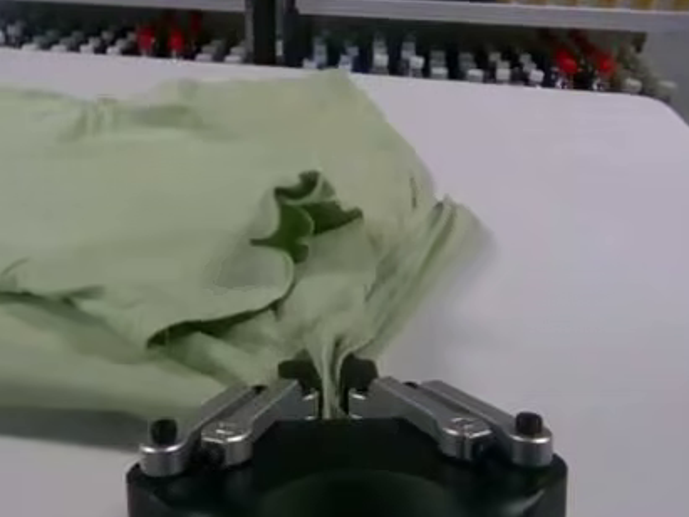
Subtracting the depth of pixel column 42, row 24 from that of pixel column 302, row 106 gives -97.6 cm.
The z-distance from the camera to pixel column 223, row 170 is 36.7 cm.
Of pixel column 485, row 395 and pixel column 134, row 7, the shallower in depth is pixel column 485, row 395.
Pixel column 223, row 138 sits 40.3 cm from the camera.
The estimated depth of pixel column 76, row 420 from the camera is 23.5 cm.
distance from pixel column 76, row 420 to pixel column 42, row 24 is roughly 153.8 cm
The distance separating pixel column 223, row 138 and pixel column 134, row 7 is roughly 126.8 cm.
